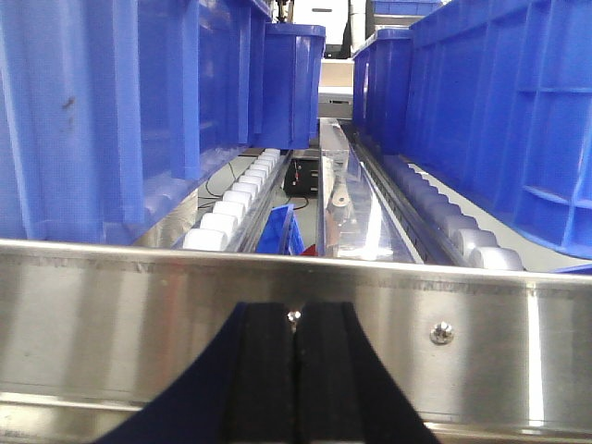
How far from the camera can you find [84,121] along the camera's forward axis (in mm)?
208

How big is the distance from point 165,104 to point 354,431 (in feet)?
0.861

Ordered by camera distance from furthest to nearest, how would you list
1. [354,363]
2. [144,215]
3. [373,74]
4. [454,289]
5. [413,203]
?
[373,74] → [413,203] → [144,215] → [454,289] → [354,363]

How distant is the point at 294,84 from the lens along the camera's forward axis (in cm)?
65.5

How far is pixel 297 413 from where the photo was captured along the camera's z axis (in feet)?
0.240

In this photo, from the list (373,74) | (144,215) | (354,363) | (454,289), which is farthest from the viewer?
(373,74)

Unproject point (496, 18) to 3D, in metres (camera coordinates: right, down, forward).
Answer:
(0.145, -0.127, 0.315)

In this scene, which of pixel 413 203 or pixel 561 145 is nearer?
pixel 561 145

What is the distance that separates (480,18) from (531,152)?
0.437 feet

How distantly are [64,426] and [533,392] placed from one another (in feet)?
0.669

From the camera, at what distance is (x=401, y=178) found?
52.7 centimetres

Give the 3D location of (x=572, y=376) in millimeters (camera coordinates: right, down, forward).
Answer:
(120, 73, 192)

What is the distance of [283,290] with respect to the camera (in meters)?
0.194

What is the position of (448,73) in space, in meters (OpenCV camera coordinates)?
(0.155, -0.123, 0.437)

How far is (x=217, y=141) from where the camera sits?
0.455 metres

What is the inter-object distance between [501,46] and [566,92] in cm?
8.2

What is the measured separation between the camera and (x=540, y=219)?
0.267 meters

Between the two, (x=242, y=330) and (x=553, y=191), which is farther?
(x=553, y=191)

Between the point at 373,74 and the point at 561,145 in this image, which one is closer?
the point at 561,145

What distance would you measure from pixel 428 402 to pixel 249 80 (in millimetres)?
421

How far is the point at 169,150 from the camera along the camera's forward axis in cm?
31.4

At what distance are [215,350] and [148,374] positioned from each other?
5.13 inches

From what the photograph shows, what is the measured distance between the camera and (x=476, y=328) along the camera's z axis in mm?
189
